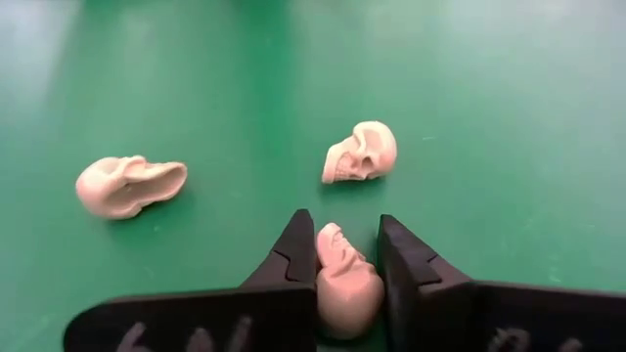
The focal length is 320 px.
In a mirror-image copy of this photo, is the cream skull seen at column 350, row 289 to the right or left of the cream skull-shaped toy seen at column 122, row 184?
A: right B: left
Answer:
B
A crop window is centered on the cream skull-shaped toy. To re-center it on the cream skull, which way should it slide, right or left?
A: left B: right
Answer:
B
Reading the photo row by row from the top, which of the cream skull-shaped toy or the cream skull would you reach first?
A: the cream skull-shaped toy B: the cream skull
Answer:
A
